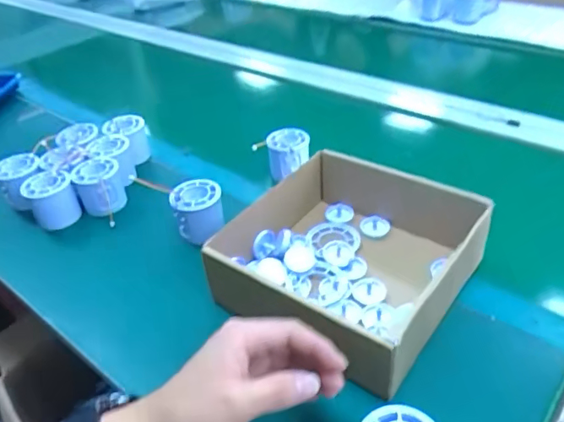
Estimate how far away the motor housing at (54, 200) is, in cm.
61.3
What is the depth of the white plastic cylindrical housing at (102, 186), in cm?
62.7
